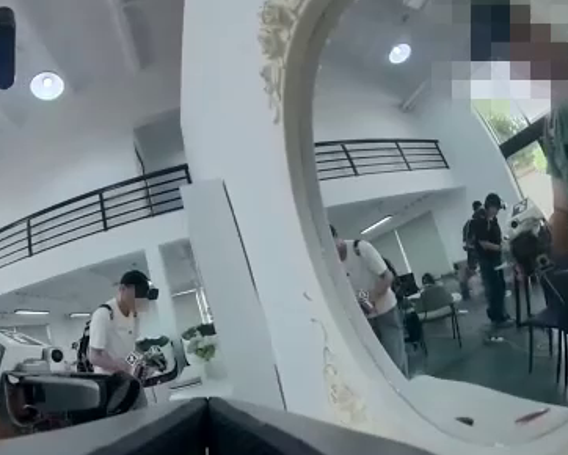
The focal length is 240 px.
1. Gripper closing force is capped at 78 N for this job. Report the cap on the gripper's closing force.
78 N
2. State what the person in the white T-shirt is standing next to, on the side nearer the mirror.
The person is standing next to some leafy green plants.
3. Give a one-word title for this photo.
Reflection
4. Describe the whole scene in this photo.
A bright, white-walled indoor space with an upper balcony is seen through a wide-angle camera, with a large ornate white-framed mirror on the right. A person in a white T-shirt and dark cap, wearing a backpack, stands on the left near some green plants. The mirror shows more people, chairs and a window.
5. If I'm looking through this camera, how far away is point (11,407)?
0.08 meters
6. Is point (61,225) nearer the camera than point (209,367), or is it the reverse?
point (209,367)
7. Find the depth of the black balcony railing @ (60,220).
2.78 meters
